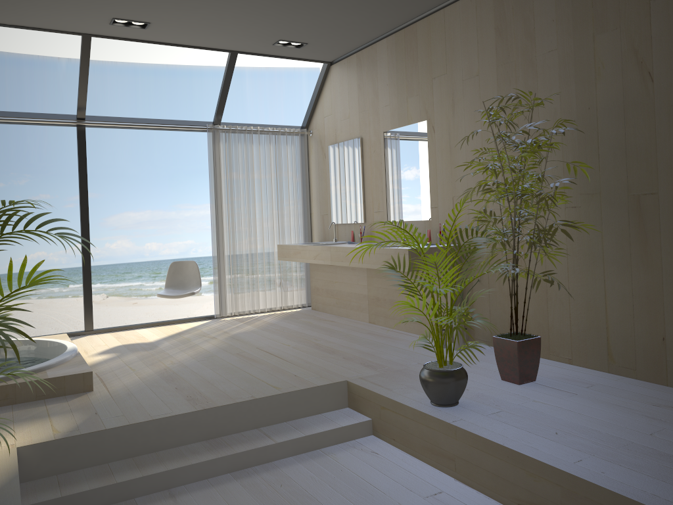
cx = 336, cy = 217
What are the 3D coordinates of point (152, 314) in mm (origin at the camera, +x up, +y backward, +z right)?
(-2634, -15799, -5006)

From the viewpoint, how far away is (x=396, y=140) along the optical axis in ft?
17.8

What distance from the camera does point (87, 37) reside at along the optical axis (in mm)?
5176

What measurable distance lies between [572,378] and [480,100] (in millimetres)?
2118

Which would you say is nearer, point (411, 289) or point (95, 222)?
point (411, 289)

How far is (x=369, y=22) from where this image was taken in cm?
514

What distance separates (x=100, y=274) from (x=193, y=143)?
169 inches

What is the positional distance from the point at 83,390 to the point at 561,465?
2822 mm

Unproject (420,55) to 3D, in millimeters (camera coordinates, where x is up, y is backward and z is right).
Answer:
(1411, -5069, 730)

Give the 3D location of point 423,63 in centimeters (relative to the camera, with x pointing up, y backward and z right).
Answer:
(133, -503, 75)

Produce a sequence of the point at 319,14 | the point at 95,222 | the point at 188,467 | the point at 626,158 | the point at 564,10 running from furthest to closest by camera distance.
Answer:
the point at 95,222 > the point at 319,14 > the point at 564,10 > the point at 626,158 > the point at 188,467

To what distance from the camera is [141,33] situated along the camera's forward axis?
17.1ft

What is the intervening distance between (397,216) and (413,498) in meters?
3.09

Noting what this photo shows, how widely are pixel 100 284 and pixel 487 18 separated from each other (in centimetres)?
1358

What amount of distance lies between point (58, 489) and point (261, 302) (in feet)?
12.7

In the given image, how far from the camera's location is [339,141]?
6.31m

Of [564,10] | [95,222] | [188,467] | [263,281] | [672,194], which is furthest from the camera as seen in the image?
[95,222]

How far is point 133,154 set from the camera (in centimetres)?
1572

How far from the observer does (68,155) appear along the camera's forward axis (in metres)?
15.0

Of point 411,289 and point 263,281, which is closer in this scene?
point 411,289

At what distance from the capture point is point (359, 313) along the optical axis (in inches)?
229

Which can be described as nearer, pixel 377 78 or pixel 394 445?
pixel 394 445

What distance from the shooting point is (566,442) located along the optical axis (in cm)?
254
